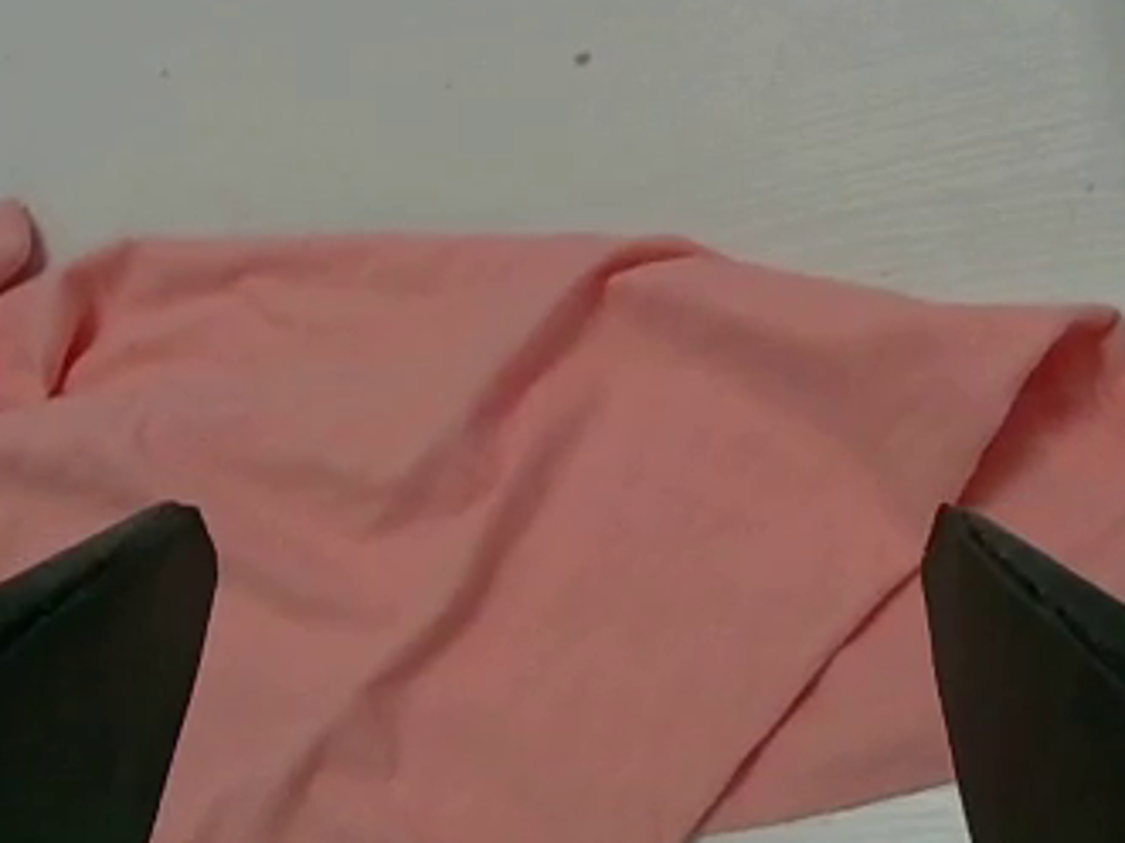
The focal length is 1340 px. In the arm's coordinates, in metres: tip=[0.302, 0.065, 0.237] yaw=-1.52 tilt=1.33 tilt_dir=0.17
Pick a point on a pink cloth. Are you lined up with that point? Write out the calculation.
Pink cloth: pixel (565, 508)
Spot straight below the gripper: (972, 781)
Gap right in the picture ~ -0.116 m
Gap up in the picture ~ 0.087 m
Picture right, in the arm's axes = (cos(yaw), sin(yaw)) = (cos(-1.52), sin(-1.52)) = (0.051, -0.999)
Picture up, in the arm's axes = (-sin(yaw), cos(yaw)) = (0.999, 0.051)
Move = gap right * picture right + gap up * picture up = -0.116 * (0.051, -0.999) + 0.087 * (0.999, 0.051) = (0.081, 0.120) m
Goal = tip + move = (0.302, 0.065) + (0.081, 0.120) = (0.383, 0.185) m
Distance to move = sqrt(0.081**2 + 0.120**2) = 0.145 m
Lined up (within 0.02 m)? 0.145 >= 0.02, so no
